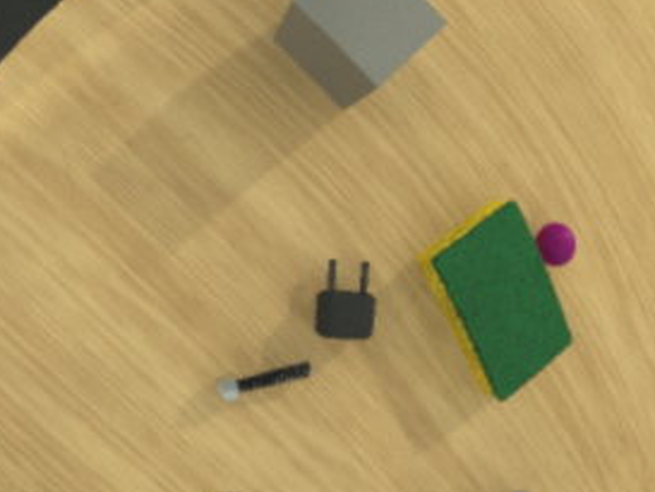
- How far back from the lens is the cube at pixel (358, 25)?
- 237 millimetres
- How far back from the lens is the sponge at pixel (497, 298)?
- 297 millimetres
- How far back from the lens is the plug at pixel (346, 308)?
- 278 millimetres
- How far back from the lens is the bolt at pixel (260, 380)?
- 278 millimetres
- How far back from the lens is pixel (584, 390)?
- 356 millimetres
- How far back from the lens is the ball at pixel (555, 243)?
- 310 millimetres
